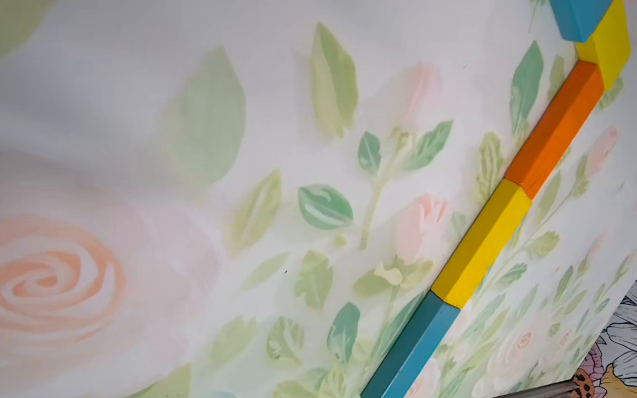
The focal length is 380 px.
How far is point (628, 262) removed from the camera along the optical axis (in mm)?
478

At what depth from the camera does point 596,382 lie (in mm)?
662

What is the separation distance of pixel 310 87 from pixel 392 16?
44 mm

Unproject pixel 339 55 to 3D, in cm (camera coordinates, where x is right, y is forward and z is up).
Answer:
(0.9, 15.0, 5.2)

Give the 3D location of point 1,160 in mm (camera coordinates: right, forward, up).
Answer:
(-84, 118, 10)

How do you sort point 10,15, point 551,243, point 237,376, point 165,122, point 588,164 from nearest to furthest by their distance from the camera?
point 10,15, point 165,122, point 237,376, point 588,164, point 551,243

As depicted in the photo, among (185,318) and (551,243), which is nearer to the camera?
(185,318)

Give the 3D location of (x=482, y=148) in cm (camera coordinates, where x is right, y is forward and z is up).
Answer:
(9.7, 21.5, 2.8)

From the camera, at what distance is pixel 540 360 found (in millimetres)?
446

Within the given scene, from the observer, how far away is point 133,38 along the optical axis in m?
0.119

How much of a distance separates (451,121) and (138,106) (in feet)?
0.466

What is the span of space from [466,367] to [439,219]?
19.3 centimetres

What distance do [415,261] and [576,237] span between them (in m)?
0.230

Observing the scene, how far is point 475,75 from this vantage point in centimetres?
18.9

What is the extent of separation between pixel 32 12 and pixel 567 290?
469 millimetres

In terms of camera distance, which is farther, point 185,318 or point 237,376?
point 237,376

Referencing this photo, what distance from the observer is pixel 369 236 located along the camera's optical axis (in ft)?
0.660

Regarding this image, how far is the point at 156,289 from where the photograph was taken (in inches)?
6.13

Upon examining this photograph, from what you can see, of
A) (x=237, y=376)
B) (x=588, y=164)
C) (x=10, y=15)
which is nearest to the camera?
(x=10, y=15)

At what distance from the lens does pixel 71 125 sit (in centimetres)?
12.2

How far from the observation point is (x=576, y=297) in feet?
1.357

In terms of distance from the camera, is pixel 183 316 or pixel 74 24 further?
pixel 183 316

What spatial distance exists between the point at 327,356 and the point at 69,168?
16.1 cm
